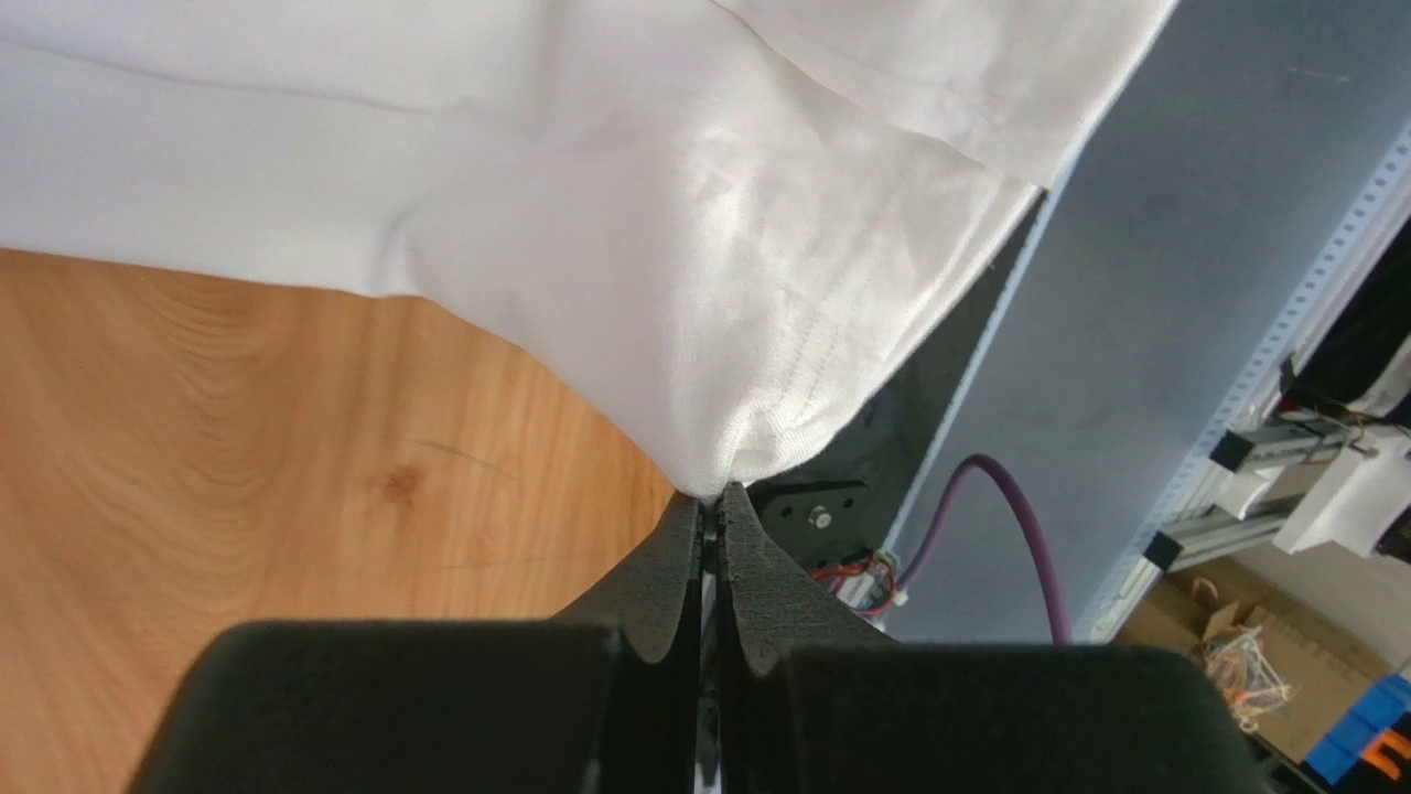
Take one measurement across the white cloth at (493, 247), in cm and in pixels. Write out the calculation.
True size ≈ 21.8 cm
Endpoints: (13, 247), (995, 247)
Size in pixels = 995 − 13 = 982 px
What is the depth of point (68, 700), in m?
0.222
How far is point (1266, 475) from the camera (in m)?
0.665
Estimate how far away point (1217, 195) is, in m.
0.400
